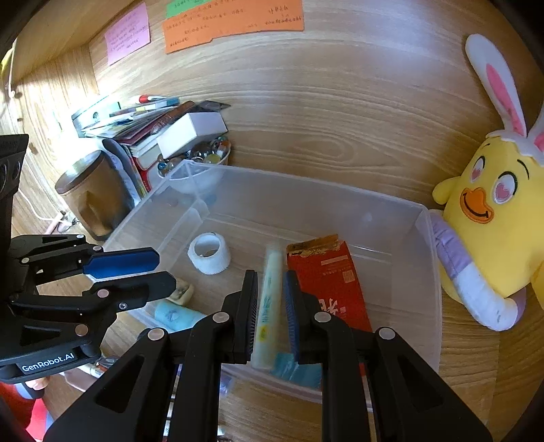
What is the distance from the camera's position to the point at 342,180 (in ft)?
0.886

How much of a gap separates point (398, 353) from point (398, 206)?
139 millimetres

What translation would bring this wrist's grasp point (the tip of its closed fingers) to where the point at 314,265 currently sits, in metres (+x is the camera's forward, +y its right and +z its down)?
(0.045, 0.038, -0.003)

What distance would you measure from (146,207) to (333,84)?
235 millimetres

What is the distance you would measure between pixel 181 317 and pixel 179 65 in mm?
327

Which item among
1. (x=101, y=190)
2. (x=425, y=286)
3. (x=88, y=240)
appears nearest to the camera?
(x=425, y=286)

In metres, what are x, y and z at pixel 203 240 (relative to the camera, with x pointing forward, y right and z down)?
(0.201, -0.064, 0.015)

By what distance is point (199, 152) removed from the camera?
0.851 ft

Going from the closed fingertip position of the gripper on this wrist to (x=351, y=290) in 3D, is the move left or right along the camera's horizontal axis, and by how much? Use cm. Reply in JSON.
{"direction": "right", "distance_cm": 6.9}

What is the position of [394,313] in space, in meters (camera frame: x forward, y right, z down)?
(0.158, 0.117, 0.082)

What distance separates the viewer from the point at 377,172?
0.791 ft

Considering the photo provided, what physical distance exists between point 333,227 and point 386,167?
0.382ft

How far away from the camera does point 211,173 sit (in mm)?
214

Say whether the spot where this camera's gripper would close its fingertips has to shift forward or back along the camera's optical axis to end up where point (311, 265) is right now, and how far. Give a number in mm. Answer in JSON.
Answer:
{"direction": "forward", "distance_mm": 45}

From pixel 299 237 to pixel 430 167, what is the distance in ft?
0.633

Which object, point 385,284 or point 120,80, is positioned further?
point 120,80

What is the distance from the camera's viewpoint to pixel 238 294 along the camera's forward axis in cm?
9.5

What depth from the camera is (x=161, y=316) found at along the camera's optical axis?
0.521ft

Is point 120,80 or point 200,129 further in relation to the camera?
point 120,80

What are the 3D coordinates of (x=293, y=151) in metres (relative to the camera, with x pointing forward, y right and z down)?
(0.270, 0.034, -0.100)

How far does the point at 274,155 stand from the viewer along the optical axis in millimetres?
285

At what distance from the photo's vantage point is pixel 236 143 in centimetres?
29.3

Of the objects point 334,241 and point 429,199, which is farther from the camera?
point 429,199

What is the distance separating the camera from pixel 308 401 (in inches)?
4.69

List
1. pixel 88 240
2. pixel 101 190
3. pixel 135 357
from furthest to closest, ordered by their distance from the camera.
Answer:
pixel 88 240 → pixel 101 190 → pixel 135 357

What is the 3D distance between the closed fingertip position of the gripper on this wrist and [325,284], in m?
0.061

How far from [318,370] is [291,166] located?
0.820 feet
